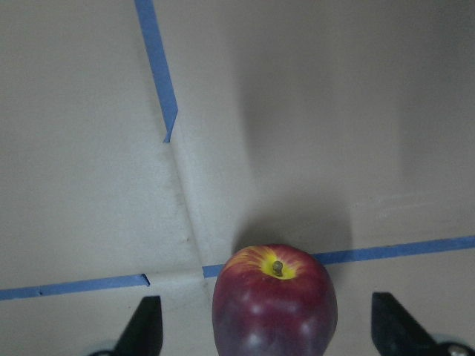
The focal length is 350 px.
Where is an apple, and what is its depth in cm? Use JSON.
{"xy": [274, 300], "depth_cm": 18.5}
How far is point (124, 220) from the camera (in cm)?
23.6
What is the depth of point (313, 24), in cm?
18.3
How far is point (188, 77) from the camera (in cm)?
19.7
